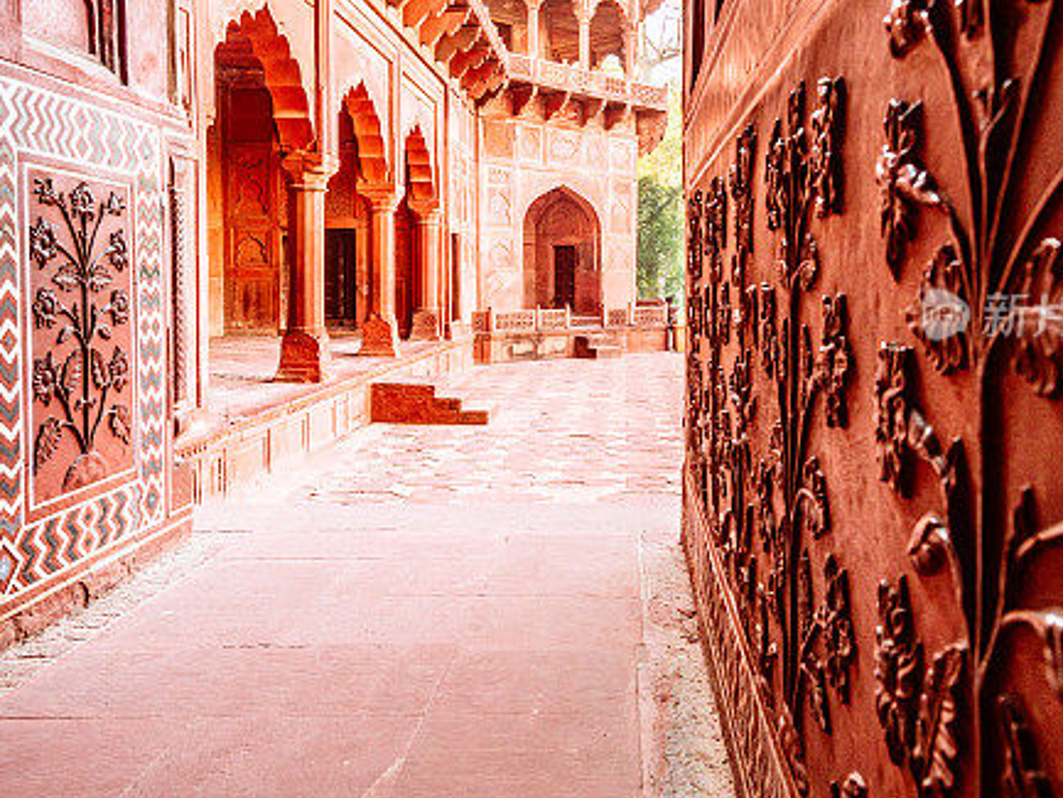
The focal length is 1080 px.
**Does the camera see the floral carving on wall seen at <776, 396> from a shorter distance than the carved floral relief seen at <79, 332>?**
yes

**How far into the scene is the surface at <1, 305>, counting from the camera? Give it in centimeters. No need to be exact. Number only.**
265

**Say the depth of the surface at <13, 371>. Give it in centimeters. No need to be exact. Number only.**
268

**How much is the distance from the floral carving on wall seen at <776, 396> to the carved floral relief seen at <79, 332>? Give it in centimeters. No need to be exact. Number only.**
223

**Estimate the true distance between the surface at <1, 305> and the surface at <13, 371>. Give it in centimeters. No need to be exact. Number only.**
17

